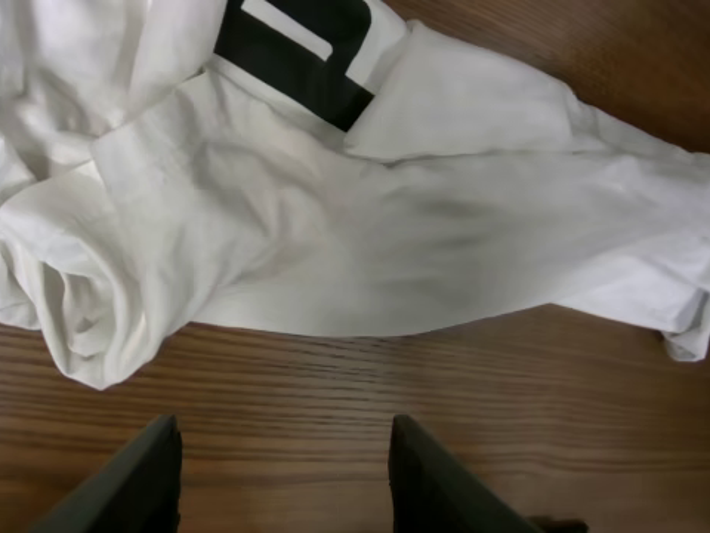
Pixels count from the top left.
Input: Work out how much the end effector should move sideways and vertically to point at the garment seen at <345, 178>.
Output: 1.1 inches to the right / 0.4 inches up
Input: I need the approach-axis distance from the fingertips to the garment seen at <345, 178>.
Output: 6.0 inches
